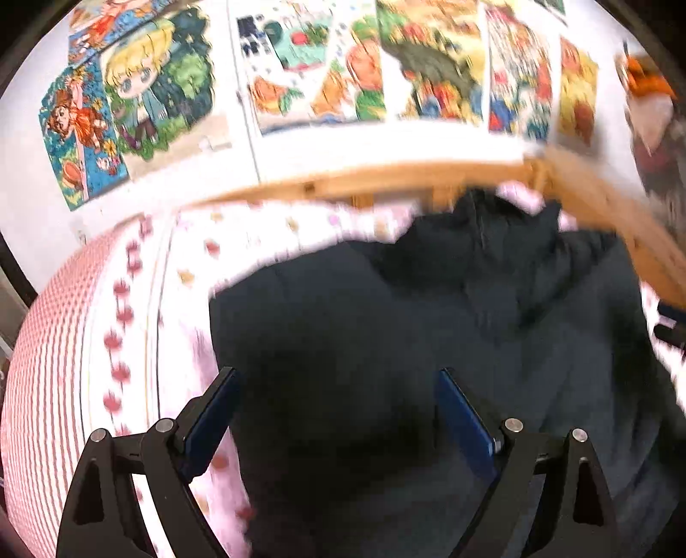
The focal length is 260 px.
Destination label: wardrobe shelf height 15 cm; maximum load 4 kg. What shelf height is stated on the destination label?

15 cm

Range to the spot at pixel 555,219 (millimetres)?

229

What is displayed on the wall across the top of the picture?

Colourful illustrated pictures

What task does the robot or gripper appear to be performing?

Handling or folding a garment

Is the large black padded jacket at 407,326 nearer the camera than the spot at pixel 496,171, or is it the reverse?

large black padded jacket at 407,326

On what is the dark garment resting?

The dark garment is resting on a bed with patterned pink and white bedding.

